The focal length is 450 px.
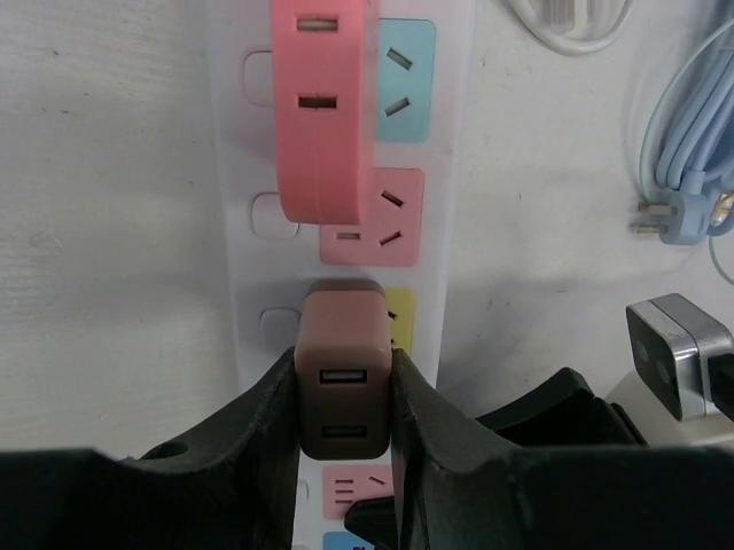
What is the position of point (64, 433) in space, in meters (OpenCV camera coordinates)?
(-0.126, 0.063, 0.180)

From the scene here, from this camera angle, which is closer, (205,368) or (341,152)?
(341,152)

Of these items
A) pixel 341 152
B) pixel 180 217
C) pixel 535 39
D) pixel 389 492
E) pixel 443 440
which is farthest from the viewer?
pixel 535 39

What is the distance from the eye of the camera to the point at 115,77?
5.96 inches

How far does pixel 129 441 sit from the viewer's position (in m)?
0.193

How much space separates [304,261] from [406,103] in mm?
59

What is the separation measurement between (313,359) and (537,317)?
0.706 feet

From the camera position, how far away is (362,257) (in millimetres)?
149

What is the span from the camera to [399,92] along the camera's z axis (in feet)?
0.427

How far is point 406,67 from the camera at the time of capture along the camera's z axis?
0.128 metres

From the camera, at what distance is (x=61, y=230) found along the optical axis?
0.518 feet

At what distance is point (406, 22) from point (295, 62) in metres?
0.047

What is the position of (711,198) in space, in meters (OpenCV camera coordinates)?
(0.221, -0.053, 0.290)

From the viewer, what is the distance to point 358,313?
0.429 feet

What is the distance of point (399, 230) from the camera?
0.478ft

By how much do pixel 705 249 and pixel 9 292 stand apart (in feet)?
1.496

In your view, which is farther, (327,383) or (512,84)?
(512,84)

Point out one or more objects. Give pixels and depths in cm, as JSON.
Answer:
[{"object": "pink adapter", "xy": [325, 109], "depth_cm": 9.8}, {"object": "brown plug", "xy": [341, 338], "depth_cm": 11.9}]
